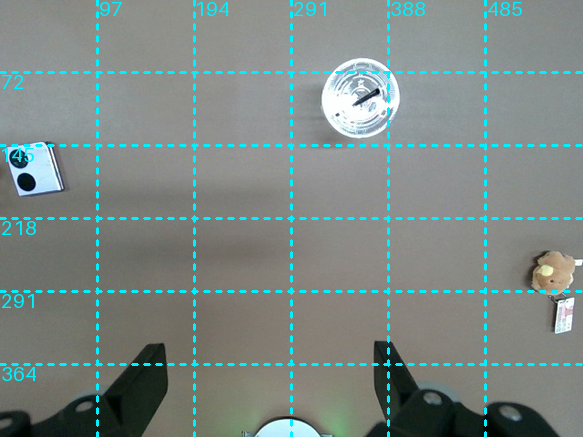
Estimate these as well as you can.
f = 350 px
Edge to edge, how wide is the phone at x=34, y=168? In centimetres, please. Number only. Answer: 8.4
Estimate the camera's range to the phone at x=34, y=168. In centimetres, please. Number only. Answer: 60.7
